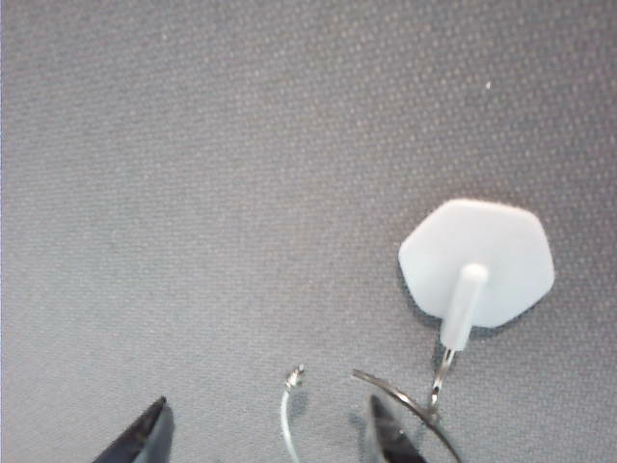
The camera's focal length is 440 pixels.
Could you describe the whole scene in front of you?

I see a grey, textured surface with a flat white piece on the right that has straight edges and a short white stem. Twisted metal and thin curved wires lie below it. Dark, blurry shapes, probably my gripper's fingertips, show at the bottom edge.

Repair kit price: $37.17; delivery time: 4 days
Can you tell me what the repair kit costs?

$37.17

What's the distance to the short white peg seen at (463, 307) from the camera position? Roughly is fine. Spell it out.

nine centimetres

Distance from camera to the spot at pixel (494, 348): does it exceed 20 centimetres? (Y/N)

N

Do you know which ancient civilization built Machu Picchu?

Machu Picchu was built by the Inca.

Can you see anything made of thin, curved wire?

Yes, there is thin, curved wire near the bottom of the view.

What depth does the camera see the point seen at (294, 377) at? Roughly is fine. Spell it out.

twelve centimetres

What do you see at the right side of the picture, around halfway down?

A flat white plate with a short stem

